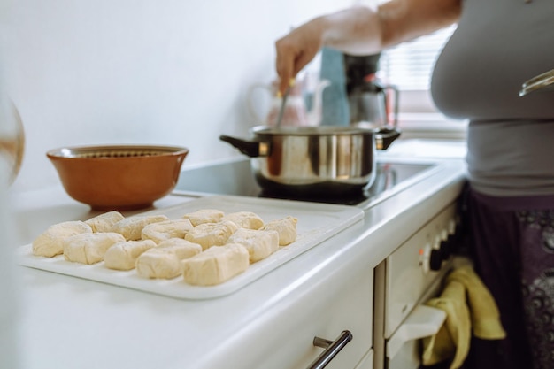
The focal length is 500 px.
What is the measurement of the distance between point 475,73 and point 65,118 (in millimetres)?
692

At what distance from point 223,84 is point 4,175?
1.09m

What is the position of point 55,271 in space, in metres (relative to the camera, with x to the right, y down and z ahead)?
(-0.20, 0.08, 0.45)

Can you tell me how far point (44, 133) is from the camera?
82 cm

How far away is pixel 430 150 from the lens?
1421 millimetres

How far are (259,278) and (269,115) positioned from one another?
0.95 meters

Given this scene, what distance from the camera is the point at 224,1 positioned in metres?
1.24

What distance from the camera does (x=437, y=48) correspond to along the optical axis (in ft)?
6.84

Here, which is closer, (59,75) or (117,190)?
(117,190)

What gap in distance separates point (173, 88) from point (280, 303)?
804 mm

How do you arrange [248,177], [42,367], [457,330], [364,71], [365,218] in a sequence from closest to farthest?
1. [42,367]
2. [365,218]
3. [457,330]
4. [248,177]
5. [364,71]

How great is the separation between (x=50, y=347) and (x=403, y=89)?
2.02 meters

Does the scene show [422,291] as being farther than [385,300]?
Yes

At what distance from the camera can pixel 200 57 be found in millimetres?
1173

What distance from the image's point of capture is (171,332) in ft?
1.10

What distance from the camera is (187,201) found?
73cm

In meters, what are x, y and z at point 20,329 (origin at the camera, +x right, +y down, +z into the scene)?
(-0.11, 0.06, 0.22)

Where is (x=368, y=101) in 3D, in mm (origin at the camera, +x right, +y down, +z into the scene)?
(287, -261, 1579)

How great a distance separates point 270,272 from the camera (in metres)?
0.44

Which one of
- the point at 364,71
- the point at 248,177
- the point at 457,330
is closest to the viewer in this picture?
the point at 457,330

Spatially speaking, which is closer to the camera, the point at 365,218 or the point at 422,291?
the point at 365,218

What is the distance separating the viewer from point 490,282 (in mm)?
938

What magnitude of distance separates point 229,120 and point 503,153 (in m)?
0.67
